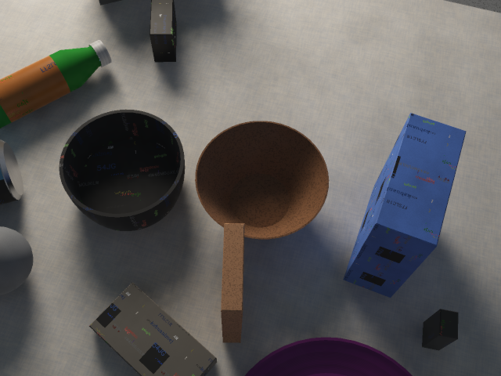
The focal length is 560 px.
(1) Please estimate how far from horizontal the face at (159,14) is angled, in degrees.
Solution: about 0 deg
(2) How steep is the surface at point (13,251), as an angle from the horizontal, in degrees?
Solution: about 47 deg
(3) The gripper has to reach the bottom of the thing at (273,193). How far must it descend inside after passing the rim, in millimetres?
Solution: about 54 mm
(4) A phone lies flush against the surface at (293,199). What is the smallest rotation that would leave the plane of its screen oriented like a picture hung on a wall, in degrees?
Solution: about 37 deg
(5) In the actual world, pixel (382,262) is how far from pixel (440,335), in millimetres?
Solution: about 85 mm
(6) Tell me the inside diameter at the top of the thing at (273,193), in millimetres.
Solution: about 133 mm
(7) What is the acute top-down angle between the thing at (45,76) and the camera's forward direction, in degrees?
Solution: about 50 deg
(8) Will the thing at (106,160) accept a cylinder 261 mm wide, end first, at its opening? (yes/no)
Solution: no
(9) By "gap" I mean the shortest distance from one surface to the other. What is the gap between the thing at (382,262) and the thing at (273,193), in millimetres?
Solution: about 45 mm
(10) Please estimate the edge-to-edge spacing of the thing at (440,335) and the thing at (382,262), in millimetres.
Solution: about 39 mm
